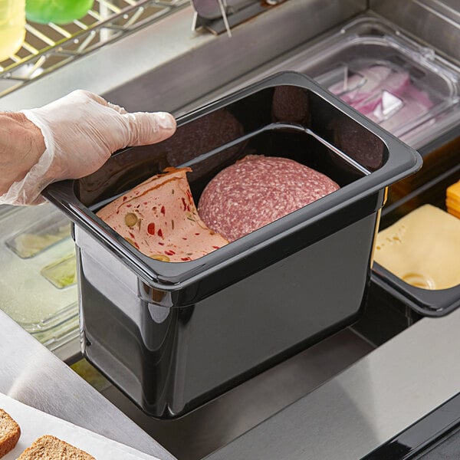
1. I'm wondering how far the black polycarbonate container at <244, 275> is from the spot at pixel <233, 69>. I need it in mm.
495 millimetres.
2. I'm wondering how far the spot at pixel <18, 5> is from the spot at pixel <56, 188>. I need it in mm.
267 millimetres.
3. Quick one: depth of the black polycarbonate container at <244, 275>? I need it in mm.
945 millimetres.
